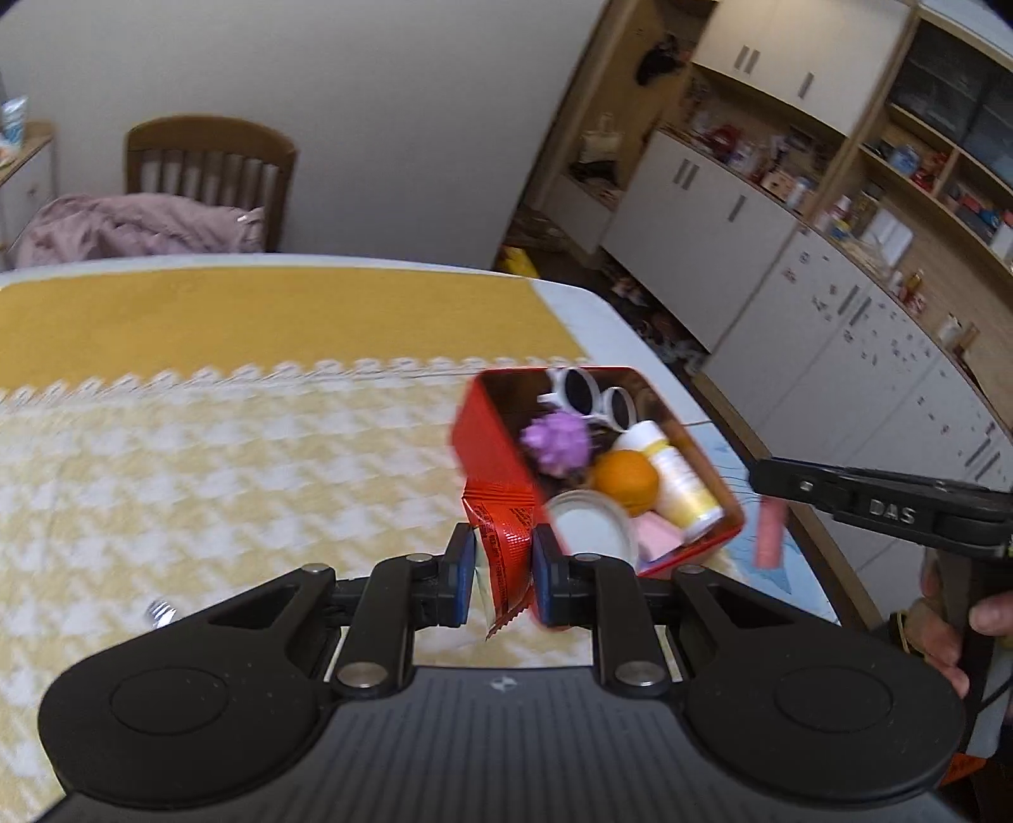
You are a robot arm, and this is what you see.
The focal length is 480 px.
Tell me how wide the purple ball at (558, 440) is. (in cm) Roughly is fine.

The breadth of the purple ball at (558, 440) is about 5 cm.

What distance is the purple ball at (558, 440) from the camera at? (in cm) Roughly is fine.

Measured from the camera, the purple ball at (558, 440) is 35 cm away.

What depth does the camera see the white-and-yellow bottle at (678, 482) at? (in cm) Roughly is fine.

The distance between the lens and the white-and-yellow bottle at (678, 482) is 36 cm.

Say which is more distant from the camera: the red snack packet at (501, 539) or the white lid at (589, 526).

As for the red snack packet at (501, 539) and the white lid at (589, 526), the farther away is the white lid.

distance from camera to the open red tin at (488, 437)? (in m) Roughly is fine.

The open red tin at (488, 437) sits 0.32 m from the camera.

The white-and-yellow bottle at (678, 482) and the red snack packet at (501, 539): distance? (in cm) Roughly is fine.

A straight line from the white-and-yellow bottle at (678, 482) to the red snack packet at (501, 539) would be 27 cm long.

